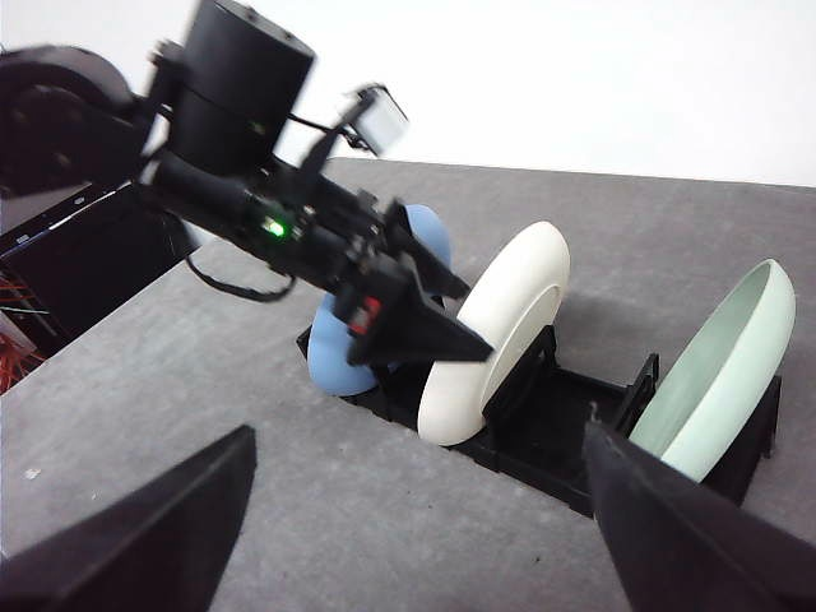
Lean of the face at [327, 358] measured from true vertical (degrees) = 9
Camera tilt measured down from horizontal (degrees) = 36
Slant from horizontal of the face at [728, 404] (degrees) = 69
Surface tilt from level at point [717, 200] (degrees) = 0
